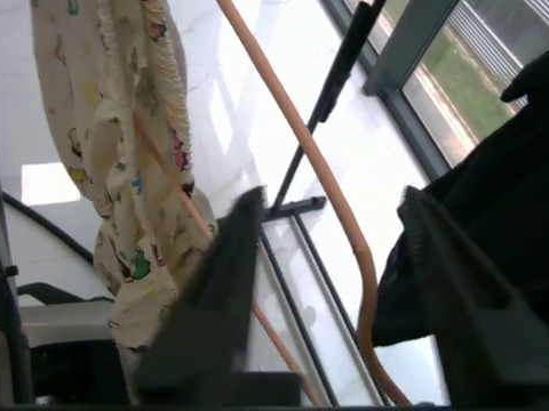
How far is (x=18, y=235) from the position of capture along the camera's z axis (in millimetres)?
1064

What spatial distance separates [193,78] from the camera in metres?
1.633

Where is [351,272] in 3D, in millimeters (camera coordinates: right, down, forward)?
(279, 240, 1311)

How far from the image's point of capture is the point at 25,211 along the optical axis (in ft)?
3.606

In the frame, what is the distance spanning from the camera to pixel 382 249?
139.2 centimetres

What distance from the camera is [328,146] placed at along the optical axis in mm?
1615

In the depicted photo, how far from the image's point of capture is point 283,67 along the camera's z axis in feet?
6.049

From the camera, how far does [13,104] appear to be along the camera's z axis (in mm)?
1316

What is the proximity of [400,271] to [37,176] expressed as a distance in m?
1.101

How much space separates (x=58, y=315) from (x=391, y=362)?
962mm

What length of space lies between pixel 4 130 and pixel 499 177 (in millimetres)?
1421

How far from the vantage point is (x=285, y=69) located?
184.1 centimetres

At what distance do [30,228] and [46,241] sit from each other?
0.197 ft

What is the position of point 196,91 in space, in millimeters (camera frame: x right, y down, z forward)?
(-326, -480, 1590)

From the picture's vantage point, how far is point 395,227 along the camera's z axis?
1440 millimetres

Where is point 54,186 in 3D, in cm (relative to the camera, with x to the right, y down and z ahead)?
(-67.1, -5.8, 118.0)

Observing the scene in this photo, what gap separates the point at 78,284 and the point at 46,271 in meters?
0.091

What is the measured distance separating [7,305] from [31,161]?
3.445 feet
